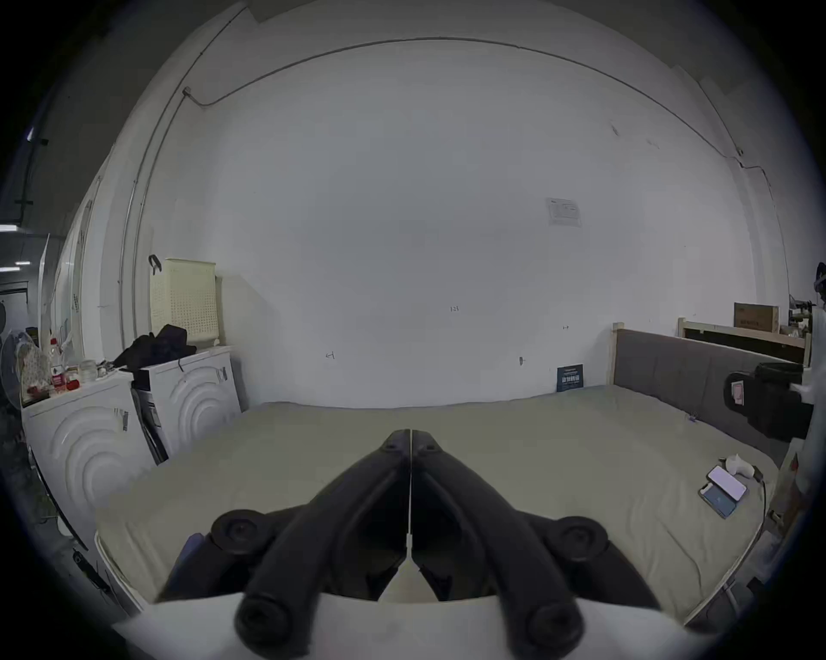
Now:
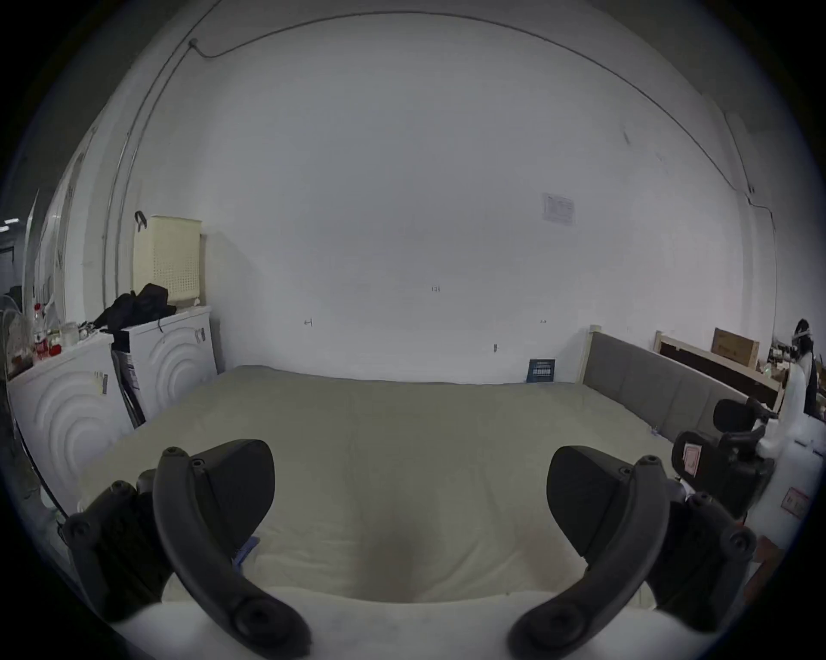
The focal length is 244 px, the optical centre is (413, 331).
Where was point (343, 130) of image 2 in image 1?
[343, 164]
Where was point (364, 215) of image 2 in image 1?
[374, 244]
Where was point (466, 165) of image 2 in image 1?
[466, 182]
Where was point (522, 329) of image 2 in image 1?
[545, 338]
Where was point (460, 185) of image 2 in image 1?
[464, 202]
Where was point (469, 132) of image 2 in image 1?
[464, 150]
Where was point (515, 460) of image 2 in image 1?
[556, 471]
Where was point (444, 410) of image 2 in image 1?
[476, 429]
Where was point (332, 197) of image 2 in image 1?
[341, 230]
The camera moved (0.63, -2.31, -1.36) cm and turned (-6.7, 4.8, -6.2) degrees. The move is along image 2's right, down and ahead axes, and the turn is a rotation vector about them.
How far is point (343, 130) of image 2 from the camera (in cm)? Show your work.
Same point in image 1: (343, 164)
Lens distortion: too large to triangulate
Depth by eye ≈ 94.9 cm
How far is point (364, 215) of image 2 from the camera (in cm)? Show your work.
Same point in image 1: (374, 244)
Lens distortion: too large to triangulate
Depth by eye ≈ 106.8 cm
